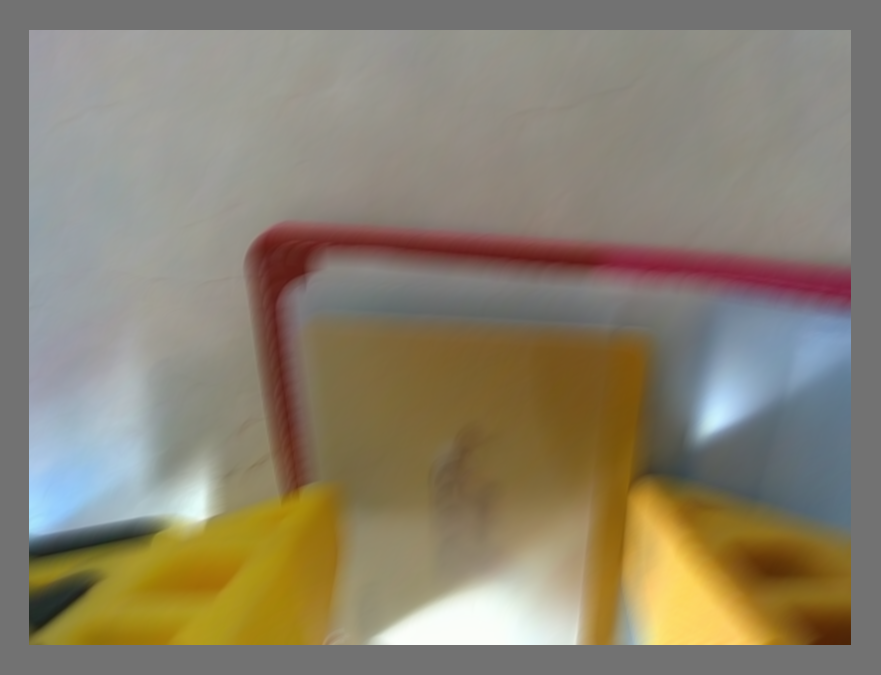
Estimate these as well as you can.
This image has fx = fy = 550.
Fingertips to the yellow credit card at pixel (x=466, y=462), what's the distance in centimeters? 1.0 centimeters
